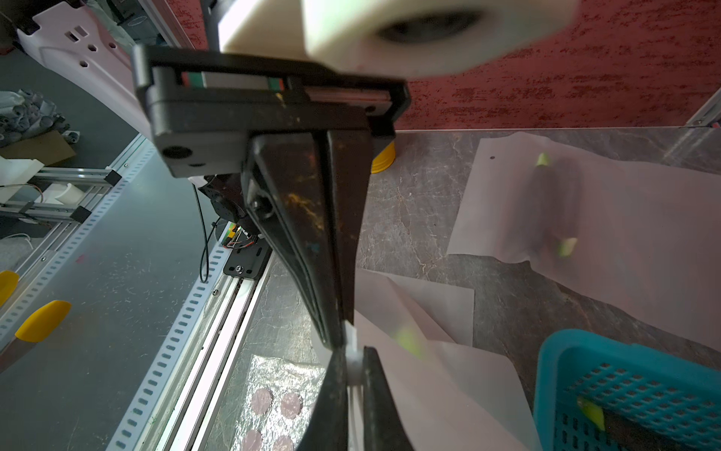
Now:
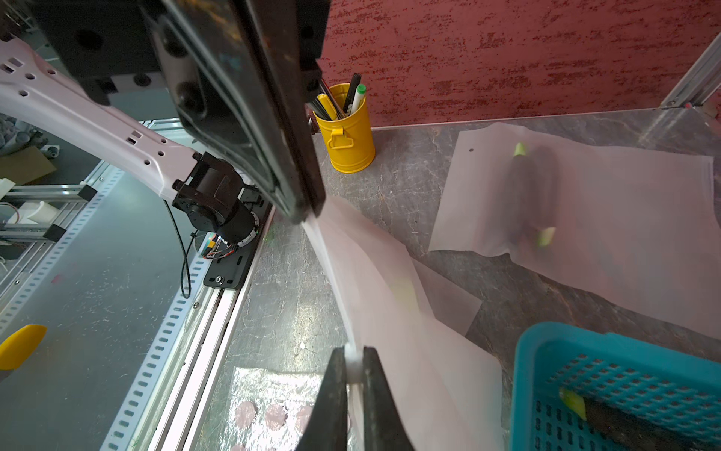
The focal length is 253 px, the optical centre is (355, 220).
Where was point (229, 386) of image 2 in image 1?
[246, 373]
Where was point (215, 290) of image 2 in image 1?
[234, 279]
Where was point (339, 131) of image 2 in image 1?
hidden
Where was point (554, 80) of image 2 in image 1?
[578, 93]
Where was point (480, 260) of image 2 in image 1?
[498, 266]
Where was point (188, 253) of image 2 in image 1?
[209, 241]
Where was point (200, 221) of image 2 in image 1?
[222, 211]
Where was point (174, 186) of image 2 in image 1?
[205, 177]
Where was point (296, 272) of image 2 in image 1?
hidden
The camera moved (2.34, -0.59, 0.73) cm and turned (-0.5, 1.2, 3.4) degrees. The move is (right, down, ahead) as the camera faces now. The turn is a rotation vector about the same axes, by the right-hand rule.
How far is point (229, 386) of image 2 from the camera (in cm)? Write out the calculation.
Same point in image 1: (246, 373)
Lens distortion: small, but non-square pixels can throw off triangulation
Estimated depth ≈ 34.1 cm
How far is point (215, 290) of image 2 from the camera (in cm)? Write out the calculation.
Same point in image 1: (234, 279)
Lens distortion: small
Corrected for the turn = (234, 279) rotated by (0.5, -1.2, -3.4) degrees = (231, 285)
Shift in x = 231 - 215 = 16 px
Pixels from centre = 231 - 355 = -124 px
Depth = (focal length × move right - pixels from centre × move ahead) / shift = (253 × 2.34 - (-124) × 0.73) / 16 = (592.02 - (-90.52)) / 16 = 682.54 / 16 = 42.7 cm
